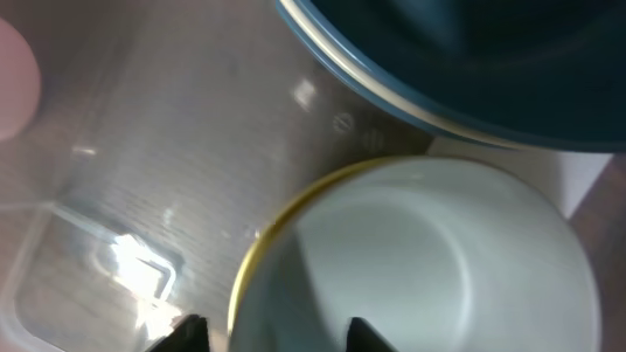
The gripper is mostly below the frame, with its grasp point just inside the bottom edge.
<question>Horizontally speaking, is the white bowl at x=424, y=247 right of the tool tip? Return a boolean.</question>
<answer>true</answer>
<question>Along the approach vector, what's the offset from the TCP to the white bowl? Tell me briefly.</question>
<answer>Approx. 5.2 centimeters.</answer>
